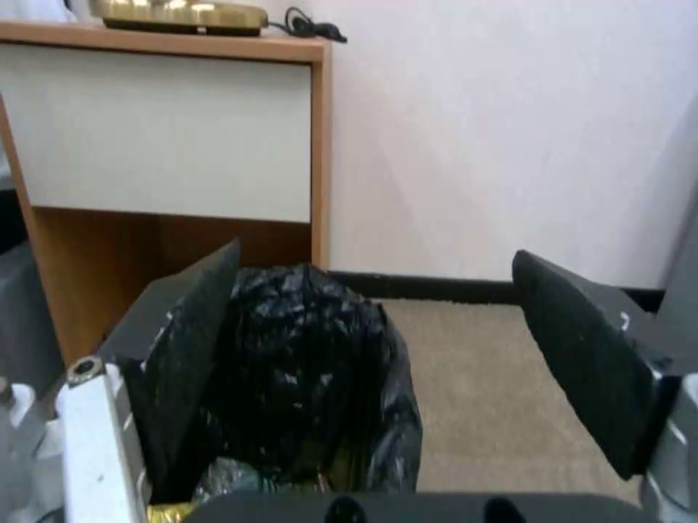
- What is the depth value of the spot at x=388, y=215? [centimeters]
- 80.5 centimeters
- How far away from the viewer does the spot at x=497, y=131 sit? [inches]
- 29.4 inches
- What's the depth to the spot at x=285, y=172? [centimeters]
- 42.9 centimeters
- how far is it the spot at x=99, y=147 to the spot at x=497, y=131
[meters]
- 0.700 meters
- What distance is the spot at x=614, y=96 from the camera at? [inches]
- 28.5 inches
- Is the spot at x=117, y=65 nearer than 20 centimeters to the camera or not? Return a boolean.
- false
